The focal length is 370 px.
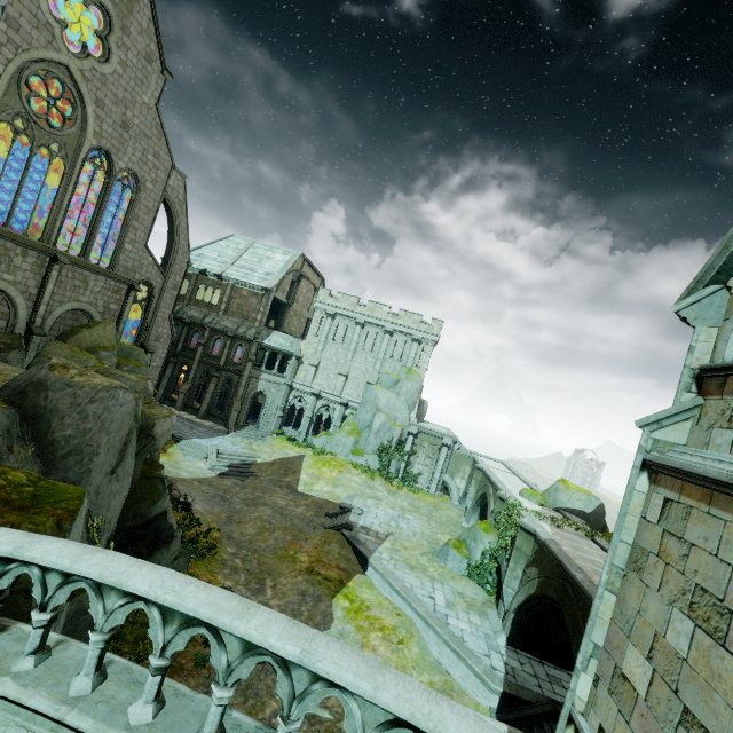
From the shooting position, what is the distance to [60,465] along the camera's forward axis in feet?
28.9

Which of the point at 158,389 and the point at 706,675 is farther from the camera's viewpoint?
the point at 158,389

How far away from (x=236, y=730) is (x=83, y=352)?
79.2 feet

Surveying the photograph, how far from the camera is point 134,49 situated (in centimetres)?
2256

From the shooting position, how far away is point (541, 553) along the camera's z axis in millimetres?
15258

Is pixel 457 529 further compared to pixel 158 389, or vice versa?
pixel 158 389

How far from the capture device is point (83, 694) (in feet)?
11.4

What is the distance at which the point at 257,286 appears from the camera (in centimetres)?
3834

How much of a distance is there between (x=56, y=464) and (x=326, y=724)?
10.8m

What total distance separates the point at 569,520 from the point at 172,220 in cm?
3459

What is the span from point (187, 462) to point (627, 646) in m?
27.5

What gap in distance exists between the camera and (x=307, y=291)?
47938 millimetres

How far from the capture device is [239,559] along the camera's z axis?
1858 centimetres

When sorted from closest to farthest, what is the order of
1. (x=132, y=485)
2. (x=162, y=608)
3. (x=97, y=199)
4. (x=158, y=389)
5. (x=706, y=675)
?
(x=162, y=608), (x=706, y=675), (x=132, y=485), (x=97, y=199), (x=158, y=389)

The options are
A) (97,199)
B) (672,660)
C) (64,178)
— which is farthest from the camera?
(97,199)

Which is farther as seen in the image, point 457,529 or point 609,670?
point 457,529

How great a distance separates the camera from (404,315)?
38562 millimetres

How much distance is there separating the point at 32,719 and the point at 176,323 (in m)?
39.7

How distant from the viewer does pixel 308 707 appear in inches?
128

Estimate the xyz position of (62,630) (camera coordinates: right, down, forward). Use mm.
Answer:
(-5860, 5087, 7062)

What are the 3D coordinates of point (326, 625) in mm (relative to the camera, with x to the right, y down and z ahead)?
(-1655, 10866, 15352)

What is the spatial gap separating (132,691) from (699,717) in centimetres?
625

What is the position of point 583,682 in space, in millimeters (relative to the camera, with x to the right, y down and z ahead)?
(3708, 5391, 6262)
